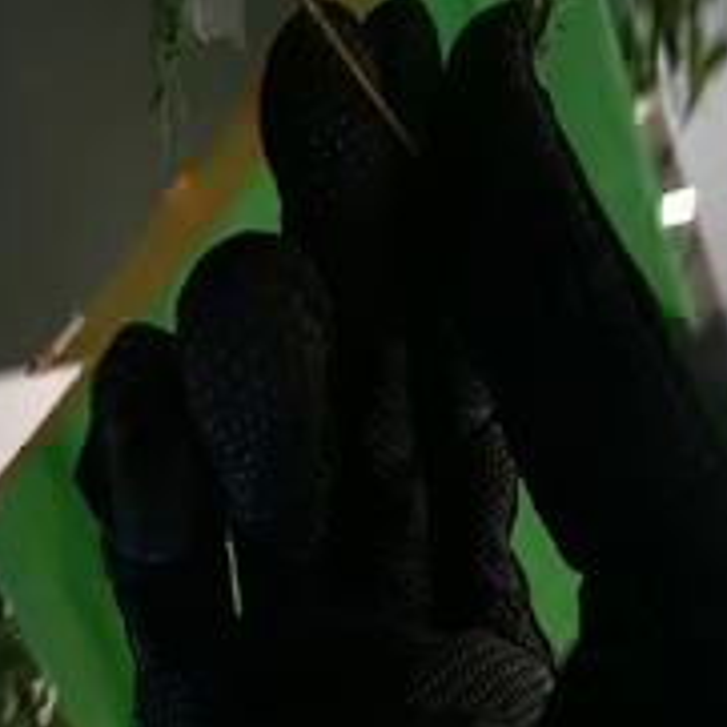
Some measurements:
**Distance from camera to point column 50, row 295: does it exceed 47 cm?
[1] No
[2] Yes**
1

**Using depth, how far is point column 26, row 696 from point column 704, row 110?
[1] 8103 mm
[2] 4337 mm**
2

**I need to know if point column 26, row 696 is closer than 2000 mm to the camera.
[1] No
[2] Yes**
1

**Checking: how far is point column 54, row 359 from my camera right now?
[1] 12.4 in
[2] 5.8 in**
1

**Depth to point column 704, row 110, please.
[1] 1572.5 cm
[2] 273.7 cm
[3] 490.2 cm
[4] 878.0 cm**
2

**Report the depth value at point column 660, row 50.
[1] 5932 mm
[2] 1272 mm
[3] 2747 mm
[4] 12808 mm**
3

